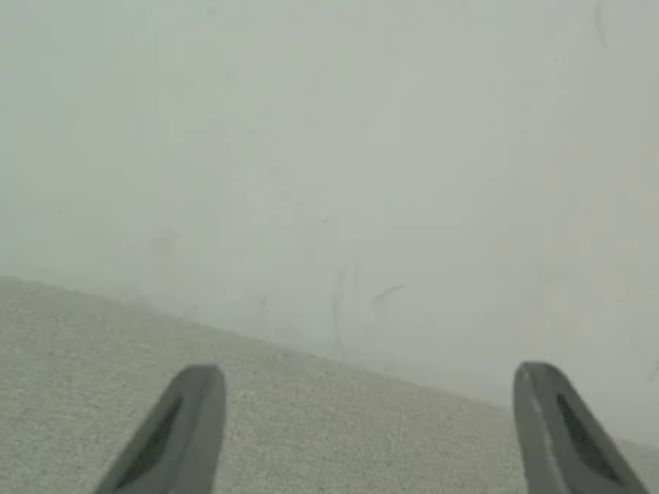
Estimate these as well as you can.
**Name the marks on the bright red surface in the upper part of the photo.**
The upper surface is pale whitish-grey rather than bright red, and it has a few faint scuffs and smudges.

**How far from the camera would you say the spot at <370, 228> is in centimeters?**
It's roughly 57.1 cm from the lens.

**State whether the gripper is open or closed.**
It is open.

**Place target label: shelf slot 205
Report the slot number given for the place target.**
The place target is shelf slot 205.

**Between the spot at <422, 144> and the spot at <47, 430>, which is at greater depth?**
I think the spot at <422, 144>.

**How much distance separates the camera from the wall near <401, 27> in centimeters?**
Roughly 51.3 cm from the viewpoint.

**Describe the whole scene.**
A plain, pale wall with a few faint scuff marks fills most of the view. Below it is a speckled grey-beige surface, and the edge between them slopes down to the right. Two dark grey gripper fingers reach in from the bottom of the photo, with no loose objects in sight.

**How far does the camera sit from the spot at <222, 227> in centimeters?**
Roughly 58.7 cm.

